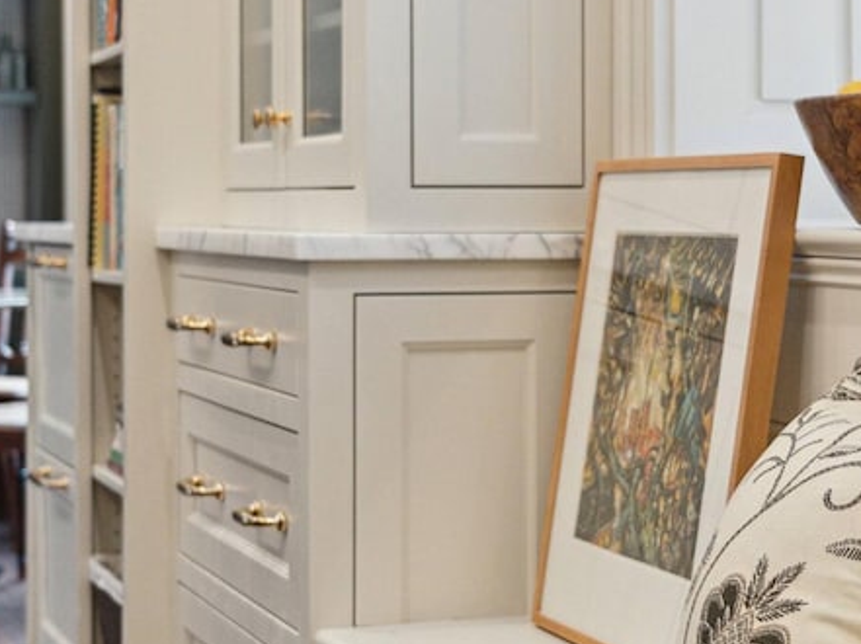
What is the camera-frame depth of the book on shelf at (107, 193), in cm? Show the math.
Opposite edges: (106, 94), (105, 271)
Real span across the line of sight ≈ 29.9 cm
Apparent span = √((106 - 105)² + (271 - 94)²) = 177 px
Focal length ≈ 2070 px
Distance from the camera = focal length × real span / apparent span = 2070 × 29.9 / 177 = 349.7 cm
